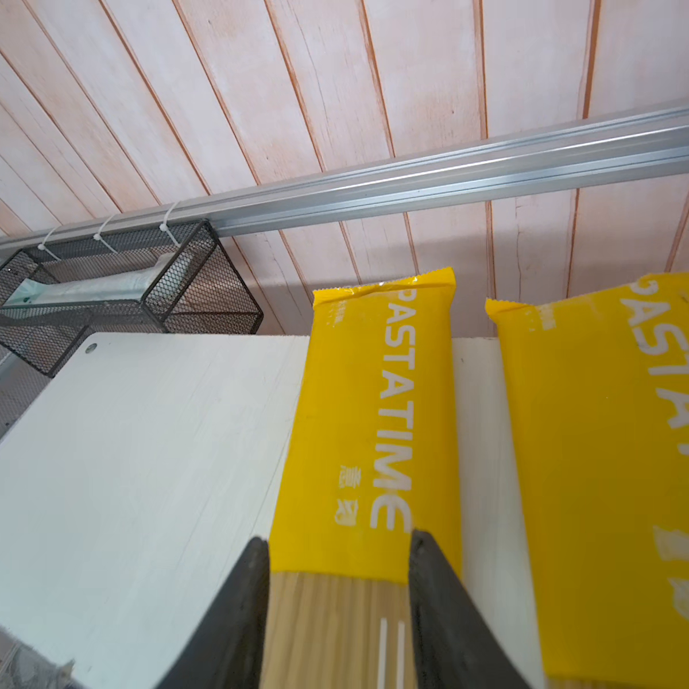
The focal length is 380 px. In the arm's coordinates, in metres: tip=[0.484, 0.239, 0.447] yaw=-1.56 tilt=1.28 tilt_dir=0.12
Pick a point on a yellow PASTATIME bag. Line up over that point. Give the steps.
Yellow PASTATIME bag: at (372, 460)
Going straight down, the gripper lands at: (384, 610)
Error right in the image: about 0.001 m
Error up in the image: about 0.050 m
Image right, in the arm's axes = (cos(yaw), sin(yaw)) = (cos(-1.56), sin(-1.56)) = (0.011, -1.000)
Image up, in the arm's axes = (-sin(yaw), cos(yaw)) = (1.000, 0.011)
Move = error right * image right + error up * image up = 0.001 * (0.011, -1.000) + 0.050 * (1.000, 0.011) = (0.050, 0.000) m
Goal = tip + move = (0.484, 0.239) + (0.050, 0.000) = (0.534, 0.239) m
Distance to move = sqrt(0.050^2 + 0.000^2) = 0.050 m
Lined up already (within 0.02 m)? 0.050 >= 0.02, so no
